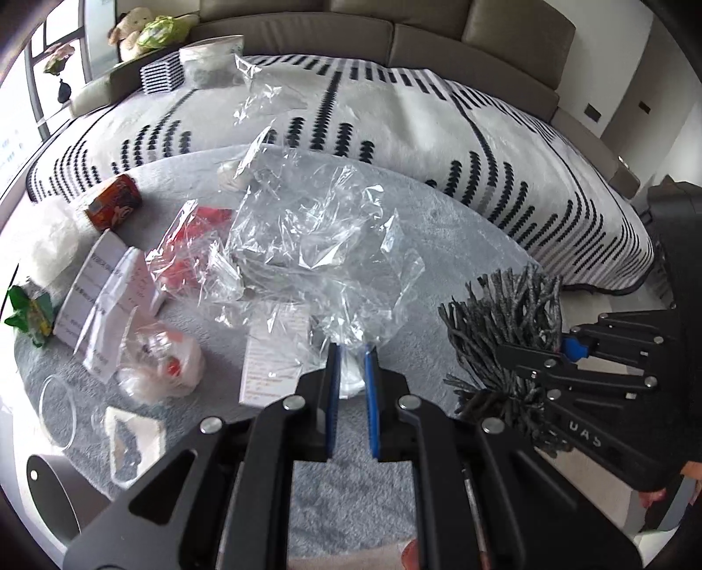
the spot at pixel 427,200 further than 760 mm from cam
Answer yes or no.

no

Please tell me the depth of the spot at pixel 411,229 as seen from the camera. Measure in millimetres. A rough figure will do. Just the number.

347

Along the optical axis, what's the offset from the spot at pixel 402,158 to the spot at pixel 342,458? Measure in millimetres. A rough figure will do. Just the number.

-285

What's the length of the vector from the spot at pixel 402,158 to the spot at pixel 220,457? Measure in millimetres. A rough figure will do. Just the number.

535

